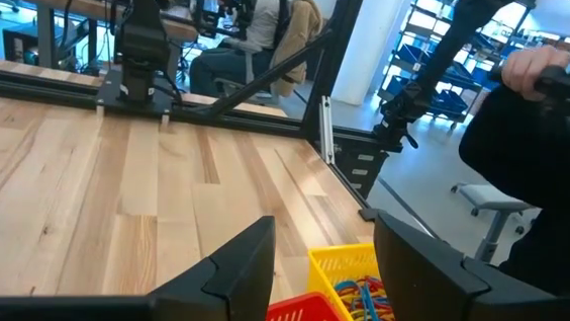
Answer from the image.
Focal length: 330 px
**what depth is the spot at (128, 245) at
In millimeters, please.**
About 343 millimeters from the camera.

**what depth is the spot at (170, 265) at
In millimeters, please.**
About 333 millimeters from the camera.

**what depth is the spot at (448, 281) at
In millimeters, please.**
About 62 millimeters from the camera.

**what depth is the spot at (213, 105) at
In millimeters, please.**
About 679 millimeters from the camera.

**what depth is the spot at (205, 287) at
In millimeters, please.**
About 60 millimeters from the camera.

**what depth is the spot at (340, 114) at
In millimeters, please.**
About 3846 millimeters from the camera.

